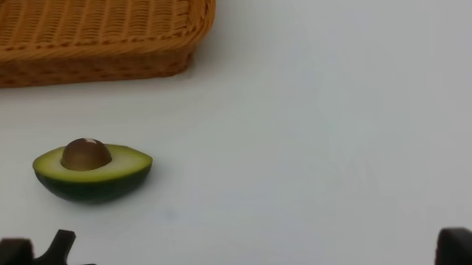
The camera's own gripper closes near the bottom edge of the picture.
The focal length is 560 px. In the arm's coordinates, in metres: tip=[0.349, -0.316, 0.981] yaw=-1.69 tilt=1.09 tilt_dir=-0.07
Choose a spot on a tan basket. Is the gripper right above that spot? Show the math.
Tan basket: pixel (68, 64)
Where the gripper would land: below the picture
Gap right in the picture ~ -0.162 m
Gap up in the picture ~ 0.319 m
Picture right, in the arm's axes = (cos(yaw), sin(yaw)) = (cos(-1.69), sin(-1.69)) = (-0.119, -0.993)
Picture up, in the arm's axes = (-sin(yaw), cos(yaw)) = (0.993, -0.119)
Move = gap right * picture right + gap up * picture up = -0.162 * (-0.119, -0.993) + 0.319 * (0.993, -0.119) = (0.336, 0.123) m
Target = tip + move = (0.349, -0.316) + (0.336, 0.123) = (0.685, -0.193) m
Distance to move = sqrt(0.336**2 + 0.123**2) = 0.358 m
Lined up (within 0.02 m)? 0.358 >= 0.02, so no
